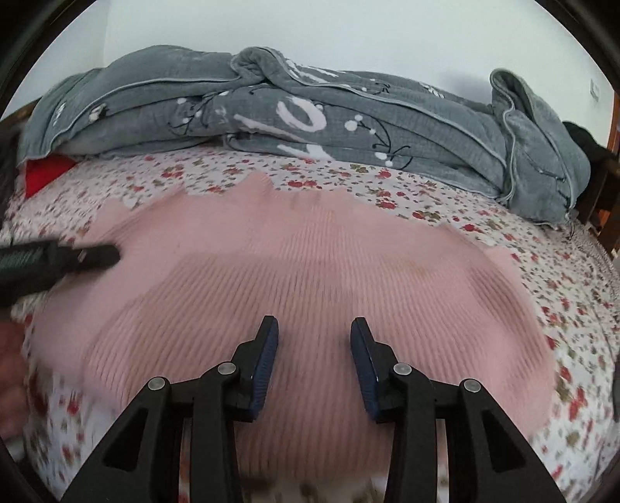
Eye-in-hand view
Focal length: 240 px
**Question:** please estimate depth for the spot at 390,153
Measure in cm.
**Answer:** About 40.4 centimetres.

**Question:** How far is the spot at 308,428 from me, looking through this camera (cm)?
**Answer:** About 8.5 centimetres.

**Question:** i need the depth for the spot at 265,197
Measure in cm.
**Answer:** About 25.8 centimetres.

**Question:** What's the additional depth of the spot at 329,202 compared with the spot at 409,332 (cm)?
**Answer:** About 13.0 centimetres.

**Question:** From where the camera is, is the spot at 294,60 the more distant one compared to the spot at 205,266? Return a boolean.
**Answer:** True

